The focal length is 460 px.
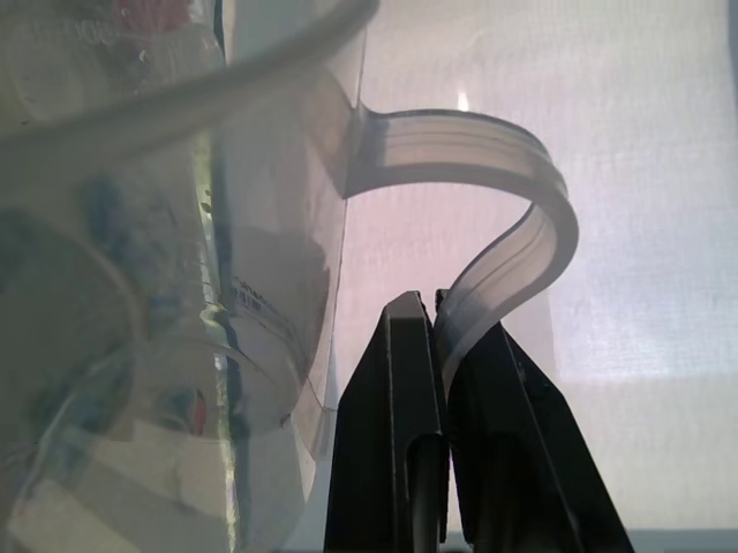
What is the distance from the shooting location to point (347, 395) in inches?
2.68

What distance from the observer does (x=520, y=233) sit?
2.88 inches

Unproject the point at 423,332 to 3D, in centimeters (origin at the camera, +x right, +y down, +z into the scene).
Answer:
(0.9, 0.9, 7.1)

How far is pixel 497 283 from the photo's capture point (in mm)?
74

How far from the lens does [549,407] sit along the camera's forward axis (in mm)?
66

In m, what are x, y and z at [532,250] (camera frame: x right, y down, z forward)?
(0.027, -0.004, 0.073)

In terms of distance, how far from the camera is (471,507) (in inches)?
2.75

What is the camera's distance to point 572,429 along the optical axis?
0.214ft

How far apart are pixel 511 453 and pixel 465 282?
2.7cm

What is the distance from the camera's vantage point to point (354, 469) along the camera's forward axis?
6.2 centimetres

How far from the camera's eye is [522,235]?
0.240ft

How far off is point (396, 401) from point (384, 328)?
0.049 ft

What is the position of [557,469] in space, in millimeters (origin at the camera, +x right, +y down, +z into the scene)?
(26, 26, 62)

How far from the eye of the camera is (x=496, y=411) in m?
0.06
